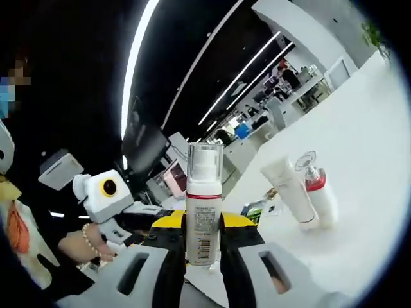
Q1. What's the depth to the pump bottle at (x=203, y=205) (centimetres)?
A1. ~9.9 cm

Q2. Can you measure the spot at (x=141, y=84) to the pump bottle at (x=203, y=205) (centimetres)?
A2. ~289.8 cm

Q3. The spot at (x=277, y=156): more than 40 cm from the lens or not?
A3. Yep

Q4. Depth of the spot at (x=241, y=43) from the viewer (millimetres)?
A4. ~2700 mm

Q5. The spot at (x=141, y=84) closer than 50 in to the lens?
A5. Nope

